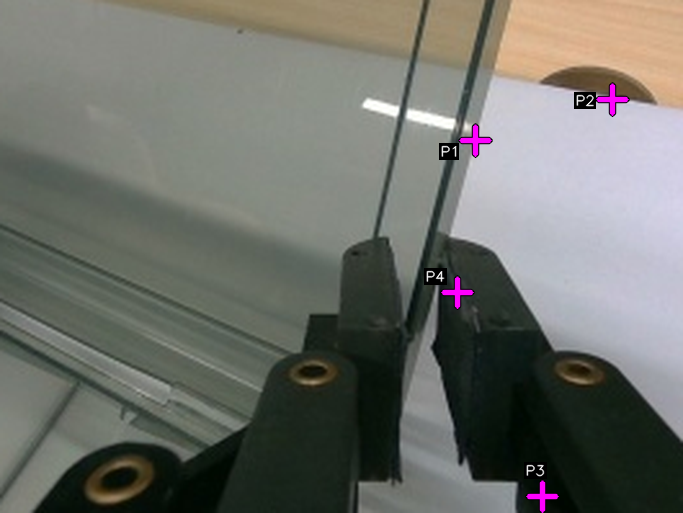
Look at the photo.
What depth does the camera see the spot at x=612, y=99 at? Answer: about 18.7 centimetres
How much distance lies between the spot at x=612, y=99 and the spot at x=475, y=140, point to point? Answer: about 4.9 centimetres
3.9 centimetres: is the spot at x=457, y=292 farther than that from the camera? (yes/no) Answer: yes
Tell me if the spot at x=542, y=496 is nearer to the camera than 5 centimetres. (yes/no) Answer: no
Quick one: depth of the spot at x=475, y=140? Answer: about 19.0 centimetres
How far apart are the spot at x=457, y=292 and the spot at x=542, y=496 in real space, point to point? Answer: about 3.1 centimetres
